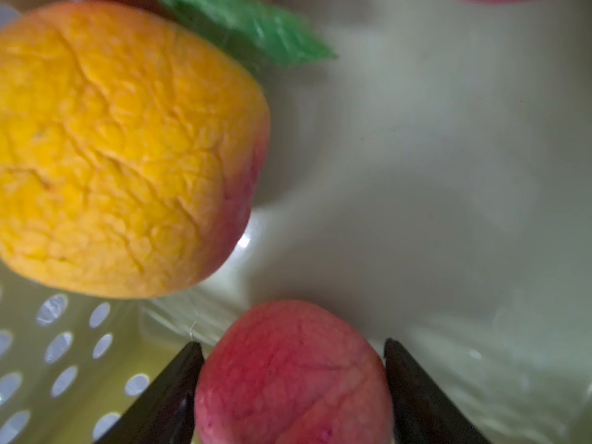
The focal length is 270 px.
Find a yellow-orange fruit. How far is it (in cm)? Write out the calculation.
Position in the image: (107, 149)
Endpoints: (64, 289), (140, 9)
Apparent span = √((140 − 64)² + (289 − 9)²) = 290 px
Actual span ≈ 5.7 cm
Distance = focal length × actual span / apparent span = 270 × 5.7 / 290 = 5.3 cm
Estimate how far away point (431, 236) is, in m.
0.090
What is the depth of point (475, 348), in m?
0.102
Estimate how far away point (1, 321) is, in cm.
8.3
